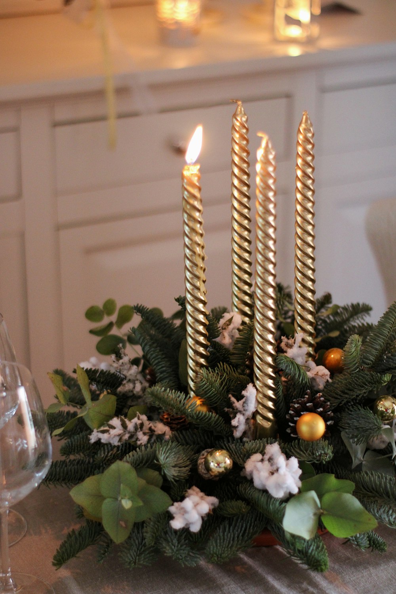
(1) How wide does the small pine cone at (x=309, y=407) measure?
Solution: roughly 0.041 metres
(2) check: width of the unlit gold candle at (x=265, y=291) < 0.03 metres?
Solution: yes
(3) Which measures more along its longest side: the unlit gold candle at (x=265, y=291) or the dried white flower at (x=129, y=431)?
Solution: the unlit gold candle
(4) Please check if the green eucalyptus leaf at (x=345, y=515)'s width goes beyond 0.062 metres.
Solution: no
